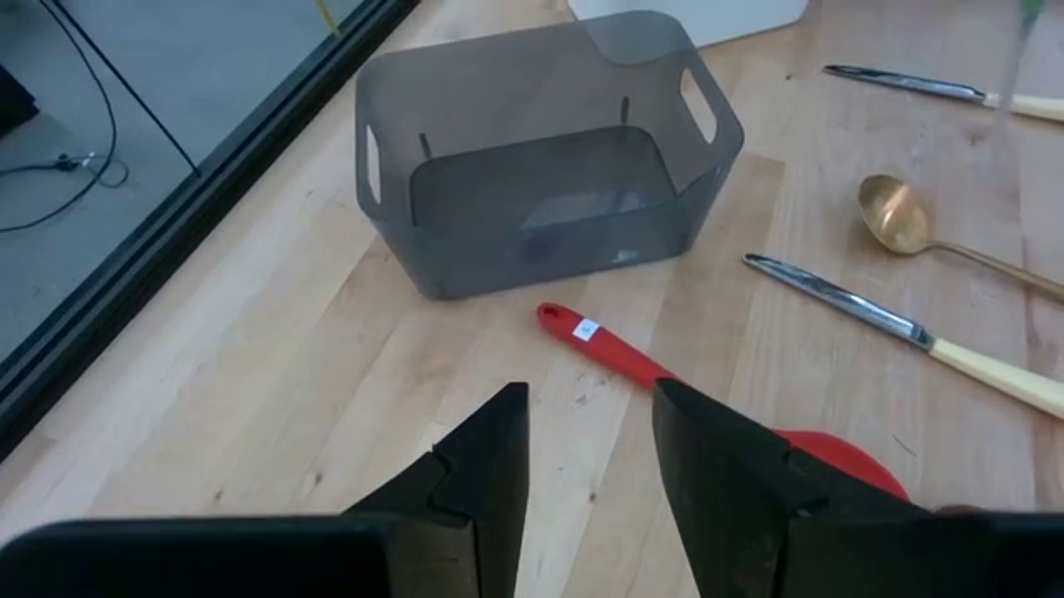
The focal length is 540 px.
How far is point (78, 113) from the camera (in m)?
1.816
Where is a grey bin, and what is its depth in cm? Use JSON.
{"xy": [544, 176], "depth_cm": 36.8}
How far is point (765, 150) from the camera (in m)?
0.369
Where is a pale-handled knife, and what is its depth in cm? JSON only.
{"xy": [852, 301], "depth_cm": 29.9}
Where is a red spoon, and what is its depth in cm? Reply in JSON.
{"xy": [567, 324], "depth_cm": 29.6}
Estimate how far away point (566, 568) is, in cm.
24.1
